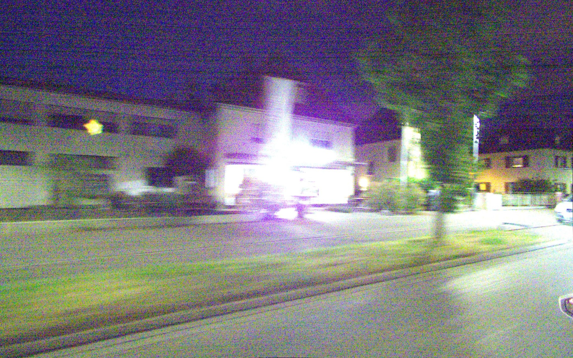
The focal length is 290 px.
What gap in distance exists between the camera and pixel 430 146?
294 inches

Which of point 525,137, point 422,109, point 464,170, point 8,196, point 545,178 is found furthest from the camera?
point 525,137

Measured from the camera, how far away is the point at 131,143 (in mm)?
17691

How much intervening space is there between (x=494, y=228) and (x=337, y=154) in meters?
12.3

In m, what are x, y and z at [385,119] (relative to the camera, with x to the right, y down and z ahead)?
(9.95, -6.08, 30.12)

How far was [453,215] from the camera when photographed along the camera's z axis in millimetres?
14120

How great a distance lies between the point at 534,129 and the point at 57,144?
47094 mm

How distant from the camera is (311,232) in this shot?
8651 millimetres

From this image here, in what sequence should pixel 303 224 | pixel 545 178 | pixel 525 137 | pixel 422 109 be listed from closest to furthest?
pixel 422 109
pixel 303 224
pixel 545 178
pixel 525 137

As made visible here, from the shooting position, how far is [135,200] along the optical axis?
17.8m

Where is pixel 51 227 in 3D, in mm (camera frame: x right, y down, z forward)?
(-6666, 1258, 8258)

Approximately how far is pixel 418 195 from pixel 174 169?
1376 centimetres

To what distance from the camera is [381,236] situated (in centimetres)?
833

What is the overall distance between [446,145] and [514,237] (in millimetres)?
3466

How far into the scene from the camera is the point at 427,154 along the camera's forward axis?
7558 mm

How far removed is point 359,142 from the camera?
3002 cm

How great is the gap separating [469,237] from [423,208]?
33.4ft

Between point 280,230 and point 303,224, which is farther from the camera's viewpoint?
point 303,224

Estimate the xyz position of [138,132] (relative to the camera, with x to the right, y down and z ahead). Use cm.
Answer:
(-918, -288, 1800)

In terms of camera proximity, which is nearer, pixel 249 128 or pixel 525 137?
pixel 249 128

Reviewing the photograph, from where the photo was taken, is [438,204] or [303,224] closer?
[438,204]

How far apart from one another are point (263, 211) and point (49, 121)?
550 inches

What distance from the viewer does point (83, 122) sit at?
1661 centimetres
